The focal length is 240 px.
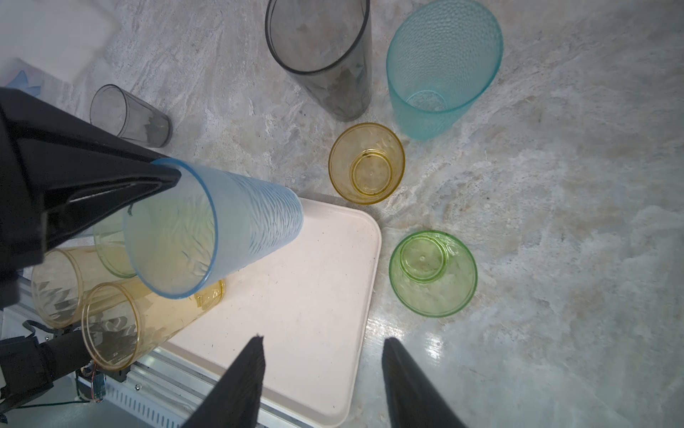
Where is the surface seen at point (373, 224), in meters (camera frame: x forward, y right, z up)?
(0.307, 0.059, -0.012)

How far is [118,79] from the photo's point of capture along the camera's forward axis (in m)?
0.433

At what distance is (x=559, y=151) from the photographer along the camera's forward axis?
25.7cm

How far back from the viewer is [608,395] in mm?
246

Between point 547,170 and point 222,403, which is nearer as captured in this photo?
point 222,403

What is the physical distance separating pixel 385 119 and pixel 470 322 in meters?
0.252

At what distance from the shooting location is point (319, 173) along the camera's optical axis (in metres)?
0.333

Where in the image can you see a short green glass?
(433, 273)

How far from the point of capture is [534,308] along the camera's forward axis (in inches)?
10.37

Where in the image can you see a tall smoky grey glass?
(322, 55)

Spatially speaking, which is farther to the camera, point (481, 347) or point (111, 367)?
point (481, 347)

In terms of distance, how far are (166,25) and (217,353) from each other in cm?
50.8

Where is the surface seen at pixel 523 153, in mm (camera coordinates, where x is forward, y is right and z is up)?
(266, 218, 63)

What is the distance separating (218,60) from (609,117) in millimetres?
494

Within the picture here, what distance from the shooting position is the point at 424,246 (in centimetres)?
29.3

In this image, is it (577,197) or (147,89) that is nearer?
(577,197)

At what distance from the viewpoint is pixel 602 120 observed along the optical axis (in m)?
0.247

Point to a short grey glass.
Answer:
[129,114]

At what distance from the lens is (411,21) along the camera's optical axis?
0.190 m

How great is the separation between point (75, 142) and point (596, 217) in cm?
42.5
